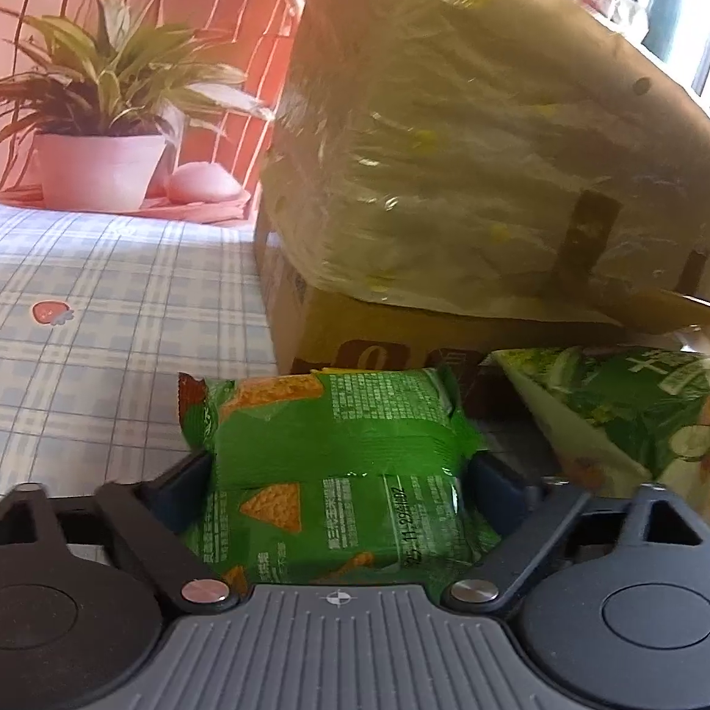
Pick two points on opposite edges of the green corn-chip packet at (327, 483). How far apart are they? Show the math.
Actual size ≈ 7.5 cm
Opposite edges: (208, 489), (463, 478)
Size in pixels = √((463 - 208)² + (489 - 478)²) = 255 px
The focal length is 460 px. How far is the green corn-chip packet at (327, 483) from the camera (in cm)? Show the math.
Distance = focal length · actual size / size in pixels = 460 · 7.5 / 255 = 13.5 cm
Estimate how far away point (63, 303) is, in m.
0.251
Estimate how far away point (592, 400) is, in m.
0.178
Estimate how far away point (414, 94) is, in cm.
13.9
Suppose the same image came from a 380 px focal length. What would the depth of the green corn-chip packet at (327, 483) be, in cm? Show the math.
Distance = focal length · actual size / size in pixels = 380 · 7.5 / 255 = 11.2 cm
